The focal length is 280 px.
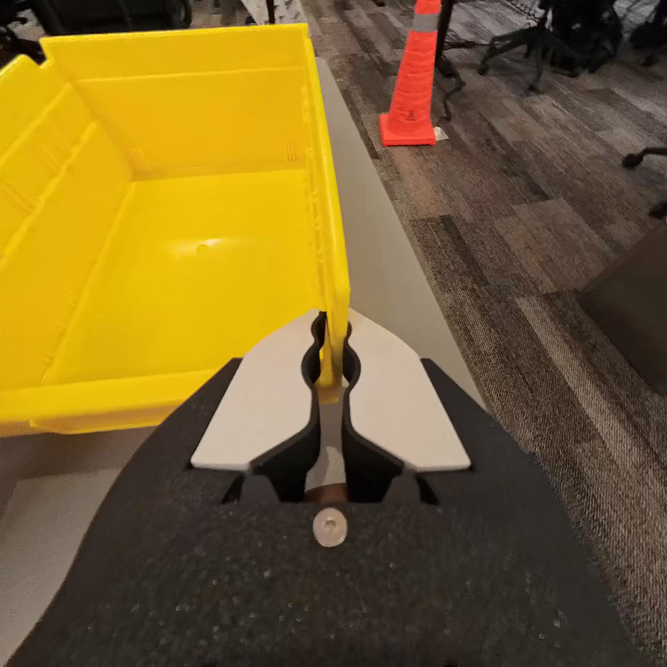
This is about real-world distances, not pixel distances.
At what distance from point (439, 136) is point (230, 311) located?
6.281 ft

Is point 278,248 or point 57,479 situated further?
point 278,248

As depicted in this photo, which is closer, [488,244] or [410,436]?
[410,436]

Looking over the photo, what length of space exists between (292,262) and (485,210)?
1385 millimetres

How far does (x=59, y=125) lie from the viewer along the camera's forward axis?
0.22 m

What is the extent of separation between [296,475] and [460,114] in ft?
7.57

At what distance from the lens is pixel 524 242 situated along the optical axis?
118.5cm

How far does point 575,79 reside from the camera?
76.43 inches

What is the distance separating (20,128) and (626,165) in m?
2.21

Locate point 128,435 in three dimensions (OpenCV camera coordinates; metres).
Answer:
(-0.124, 0.061, 0.168)

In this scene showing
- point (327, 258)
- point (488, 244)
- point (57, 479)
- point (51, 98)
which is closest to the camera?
point (327, 258)

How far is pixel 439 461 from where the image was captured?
6.4 cm

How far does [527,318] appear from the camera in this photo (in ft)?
3.28

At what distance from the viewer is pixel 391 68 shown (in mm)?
2099

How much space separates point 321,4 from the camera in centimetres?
297.1

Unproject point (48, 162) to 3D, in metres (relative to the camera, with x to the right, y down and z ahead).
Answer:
(-0.208, -0.124, 0.204)

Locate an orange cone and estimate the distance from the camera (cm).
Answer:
(411, 79), 137.8 cm

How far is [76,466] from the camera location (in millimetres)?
160

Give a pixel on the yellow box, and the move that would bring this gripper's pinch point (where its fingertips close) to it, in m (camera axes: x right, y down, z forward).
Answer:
(180, 252), offset (-0.132, -0.060, 0.099)
